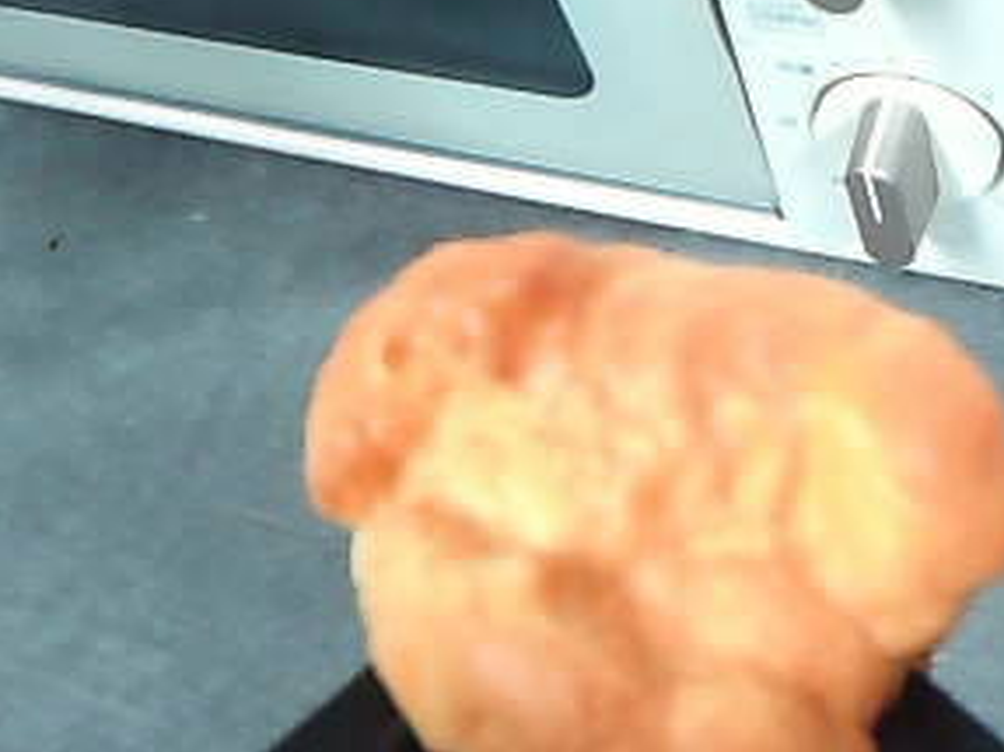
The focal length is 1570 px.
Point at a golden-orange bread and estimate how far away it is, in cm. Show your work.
Pixel: (676, 501)
Edge pixels: (309, 429), (905, 671)
Size in the image = √((905 − 309)² + (671 − 429)²) = 643 px
True size ≈ 4.3 cm
Depth = focal length × true size ÷ size in the image = 1570 × 4.3 ÷ 643 = 10.5 cm
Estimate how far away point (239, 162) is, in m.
0.437
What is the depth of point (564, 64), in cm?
32.5
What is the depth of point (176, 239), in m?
0.428
